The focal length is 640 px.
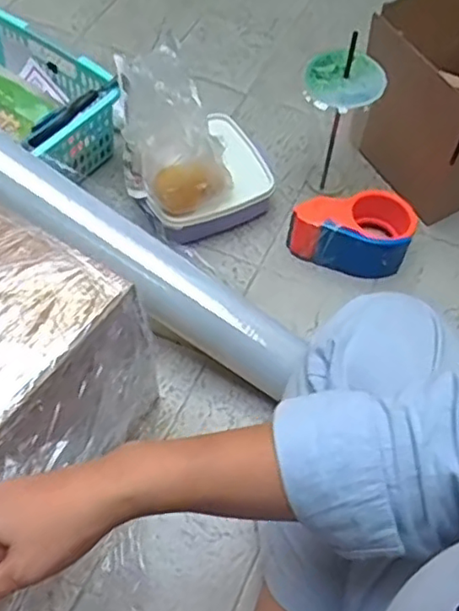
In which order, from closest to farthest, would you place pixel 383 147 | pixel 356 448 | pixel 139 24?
pixel 356 448
pixel 383 147
pixel 139 24

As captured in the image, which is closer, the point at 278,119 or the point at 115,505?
the point at 115,505

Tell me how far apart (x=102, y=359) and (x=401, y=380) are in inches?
9.13

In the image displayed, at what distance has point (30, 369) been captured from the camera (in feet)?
1.49

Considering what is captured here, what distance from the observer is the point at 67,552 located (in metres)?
0.35

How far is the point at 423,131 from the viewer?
0.76 m

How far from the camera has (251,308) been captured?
64.0 cm

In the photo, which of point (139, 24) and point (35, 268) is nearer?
point (35, 268)

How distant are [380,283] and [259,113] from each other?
12.15 inches

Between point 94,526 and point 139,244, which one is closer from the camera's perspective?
point 94,526

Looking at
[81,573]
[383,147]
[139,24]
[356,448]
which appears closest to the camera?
[356,448]

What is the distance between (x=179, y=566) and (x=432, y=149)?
55.7 centimetres

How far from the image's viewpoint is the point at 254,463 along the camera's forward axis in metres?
0.36

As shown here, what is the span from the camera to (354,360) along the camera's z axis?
1.665ft

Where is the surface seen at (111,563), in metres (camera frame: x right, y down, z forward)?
(-0.107, 0.235, 0.571)

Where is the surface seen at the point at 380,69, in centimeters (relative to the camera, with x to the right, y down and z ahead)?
(16.7, -25.8, 73.3)

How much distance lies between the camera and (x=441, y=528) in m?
0.36

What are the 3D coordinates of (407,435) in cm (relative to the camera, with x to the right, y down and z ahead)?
(10.0, 7.3, 35.1)

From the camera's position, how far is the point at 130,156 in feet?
2.48

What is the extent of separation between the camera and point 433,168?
0.81m

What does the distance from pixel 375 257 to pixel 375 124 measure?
18.8 centimetres

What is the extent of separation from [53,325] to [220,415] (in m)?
0.25

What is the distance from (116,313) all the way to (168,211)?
10.59 inches
